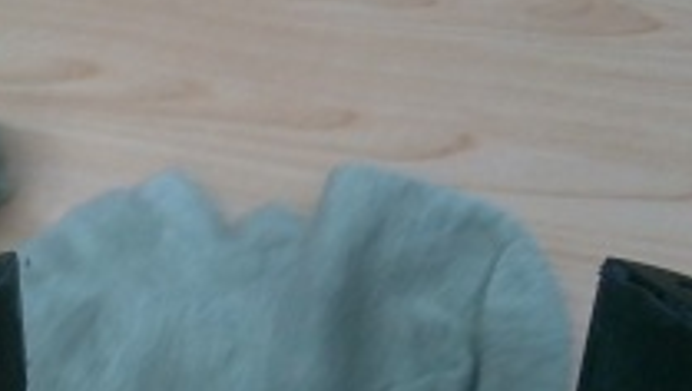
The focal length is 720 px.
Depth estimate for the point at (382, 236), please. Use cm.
15.7

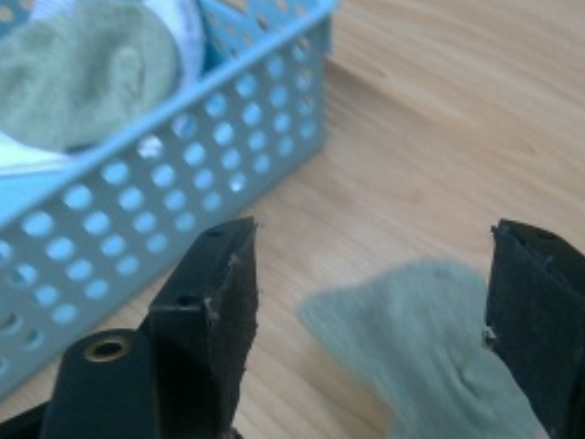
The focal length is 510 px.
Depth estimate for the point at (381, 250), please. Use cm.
23.1

